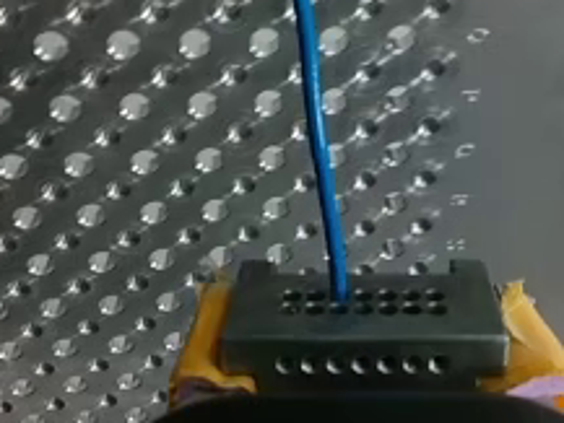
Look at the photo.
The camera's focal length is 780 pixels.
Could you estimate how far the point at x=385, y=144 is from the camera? Roughly 9.8 inches
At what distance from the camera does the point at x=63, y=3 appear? Roughly 8.7 inches
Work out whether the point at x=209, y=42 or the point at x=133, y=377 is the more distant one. The point at x=133, y=377
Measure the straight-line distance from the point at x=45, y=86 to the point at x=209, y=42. Roughly 2.0 inches
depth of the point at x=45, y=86 Roughly 9.3 inches
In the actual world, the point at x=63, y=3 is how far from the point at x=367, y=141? Roughly 3.8 inches
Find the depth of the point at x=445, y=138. Roughly 9.7 inches
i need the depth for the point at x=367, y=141 Roughly 9.7 inches
